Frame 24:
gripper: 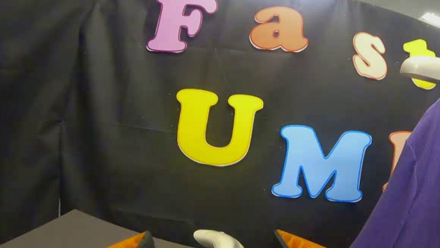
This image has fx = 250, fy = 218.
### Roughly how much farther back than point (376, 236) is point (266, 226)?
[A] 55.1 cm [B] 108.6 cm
[A] 55.1 cm

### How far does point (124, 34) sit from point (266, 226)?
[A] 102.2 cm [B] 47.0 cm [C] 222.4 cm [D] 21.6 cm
[A] 102.2 cm

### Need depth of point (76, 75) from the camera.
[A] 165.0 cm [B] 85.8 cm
[B] 85.8 cm

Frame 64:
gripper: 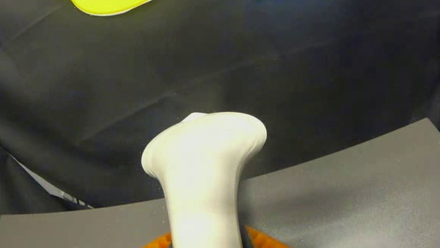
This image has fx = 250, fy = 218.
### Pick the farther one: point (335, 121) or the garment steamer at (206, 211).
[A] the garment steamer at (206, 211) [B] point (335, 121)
[B] point (335, 121)

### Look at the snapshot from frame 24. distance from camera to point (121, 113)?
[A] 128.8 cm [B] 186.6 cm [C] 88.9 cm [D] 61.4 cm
[C] 88.9 cm

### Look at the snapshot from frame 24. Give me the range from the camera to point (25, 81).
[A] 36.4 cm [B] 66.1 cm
[B] 66.1 cm

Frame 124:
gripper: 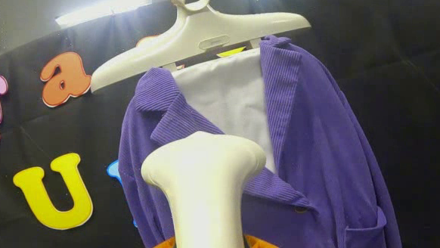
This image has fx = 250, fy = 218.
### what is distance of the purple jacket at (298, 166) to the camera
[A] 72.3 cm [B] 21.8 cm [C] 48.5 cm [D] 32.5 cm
[D] 32.5 cm

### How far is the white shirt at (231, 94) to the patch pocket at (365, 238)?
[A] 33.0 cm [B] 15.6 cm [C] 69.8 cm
[A] 33.0 cm

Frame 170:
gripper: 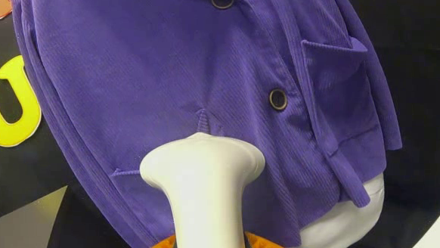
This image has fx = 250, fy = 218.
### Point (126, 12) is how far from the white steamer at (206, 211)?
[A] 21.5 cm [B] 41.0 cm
[A] 21.5 cm

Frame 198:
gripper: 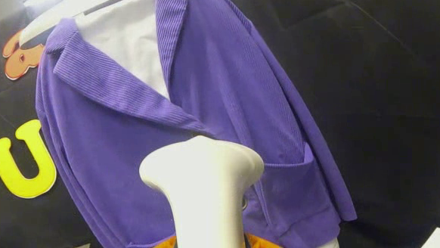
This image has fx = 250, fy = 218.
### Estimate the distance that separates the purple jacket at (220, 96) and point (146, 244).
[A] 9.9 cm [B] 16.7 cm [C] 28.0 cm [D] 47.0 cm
[C] 28.0 cm

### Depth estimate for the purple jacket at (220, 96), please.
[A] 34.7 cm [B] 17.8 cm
[A] 34.7 cm

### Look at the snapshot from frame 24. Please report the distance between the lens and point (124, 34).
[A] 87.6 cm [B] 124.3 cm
[A] 87.6 cm

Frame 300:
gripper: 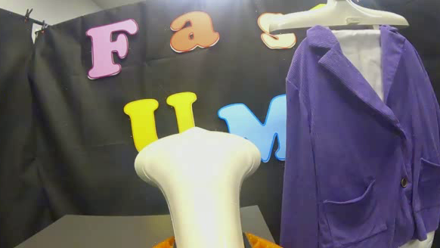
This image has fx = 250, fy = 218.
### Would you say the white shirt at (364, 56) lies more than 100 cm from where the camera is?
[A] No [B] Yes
[A] No

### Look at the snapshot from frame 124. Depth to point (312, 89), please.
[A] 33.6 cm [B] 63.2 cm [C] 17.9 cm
[A] 33.6 cm

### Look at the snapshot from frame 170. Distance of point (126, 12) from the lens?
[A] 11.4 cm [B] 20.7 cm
[B] 20.7 cm

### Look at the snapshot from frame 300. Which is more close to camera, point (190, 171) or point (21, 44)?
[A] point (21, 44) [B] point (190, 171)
[B] point (190, 171)

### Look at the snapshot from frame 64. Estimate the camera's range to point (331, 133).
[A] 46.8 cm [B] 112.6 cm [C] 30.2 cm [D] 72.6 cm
[D] 72.6 cm

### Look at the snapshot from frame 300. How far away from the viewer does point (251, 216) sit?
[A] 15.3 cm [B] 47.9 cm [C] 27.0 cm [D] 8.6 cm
[B] 47.9 cm

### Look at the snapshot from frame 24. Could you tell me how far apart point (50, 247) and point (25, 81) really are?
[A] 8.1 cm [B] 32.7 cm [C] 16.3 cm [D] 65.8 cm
[D] 65.8 cm

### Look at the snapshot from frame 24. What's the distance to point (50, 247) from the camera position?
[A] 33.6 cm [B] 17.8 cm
[A] 33.6 cm

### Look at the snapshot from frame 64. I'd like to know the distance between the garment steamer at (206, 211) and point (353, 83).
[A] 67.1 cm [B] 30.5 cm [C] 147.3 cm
[A] 67.1 cm

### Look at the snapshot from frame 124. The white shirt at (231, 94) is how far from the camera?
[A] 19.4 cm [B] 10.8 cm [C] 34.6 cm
[C] 34.6 cm

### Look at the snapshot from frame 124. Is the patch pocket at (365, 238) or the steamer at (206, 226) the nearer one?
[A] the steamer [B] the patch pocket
[A] the steamer

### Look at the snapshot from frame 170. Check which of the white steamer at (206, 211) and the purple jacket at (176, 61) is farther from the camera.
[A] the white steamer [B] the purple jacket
[B] the purple jacket

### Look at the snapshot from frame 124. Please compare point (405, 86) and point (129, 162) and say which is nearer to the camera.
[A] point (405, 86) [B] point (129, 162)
[B] point (129, 162)

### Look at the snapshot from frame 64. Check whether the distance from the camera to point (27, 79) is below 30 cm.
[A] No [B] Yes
[A] No

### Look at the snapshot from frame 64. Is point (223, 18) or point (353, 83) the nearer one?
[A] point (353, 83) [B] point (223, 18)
[B] point (223, 18)

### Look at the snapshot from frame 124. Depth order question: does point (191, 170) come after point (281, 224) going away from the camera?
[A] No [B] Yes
[A] No

